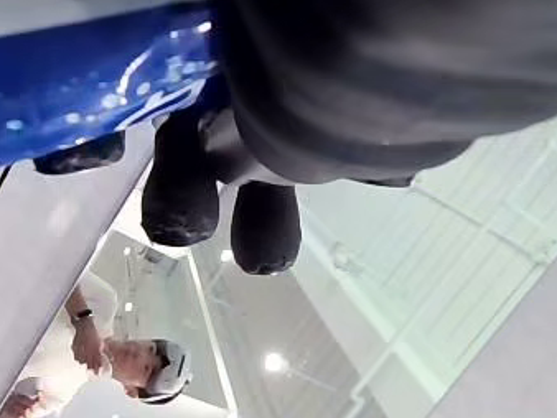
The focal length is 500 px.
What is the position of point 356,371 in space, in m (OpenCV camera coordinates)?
(0.134, 0.283, 0.915)

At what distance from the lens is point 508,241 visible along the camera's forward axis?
0.92 metres

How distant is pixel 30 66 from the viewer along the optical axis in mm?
58

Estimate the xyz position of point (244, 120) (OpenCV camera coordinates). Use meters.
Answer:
(-0.005, -0.012, 0.069)

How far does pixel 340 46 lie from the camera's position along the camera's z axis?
53 millimetres

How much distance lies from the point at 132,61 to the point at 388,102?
33 millimetres

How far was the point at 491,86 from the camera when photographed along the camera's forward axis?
0.186 ft

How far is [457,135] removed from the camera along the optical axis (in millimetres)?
63

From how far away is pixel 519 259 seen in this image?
3.074ft

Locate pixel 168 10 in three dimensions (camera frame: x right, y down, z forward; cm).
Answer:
(-1.4, -2.5, 6.2)

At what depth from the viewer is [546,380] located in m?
0.98

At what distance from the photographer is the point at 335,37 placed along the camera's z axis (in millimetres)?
53

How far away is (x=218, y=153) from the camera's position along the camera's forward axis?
0.10 metres

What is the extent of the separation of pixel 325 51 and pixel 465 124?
1.9 centimetres

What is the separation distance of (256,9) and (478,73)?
2.5 centimetres

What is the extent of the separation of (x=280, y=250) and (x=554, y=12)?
0.11m
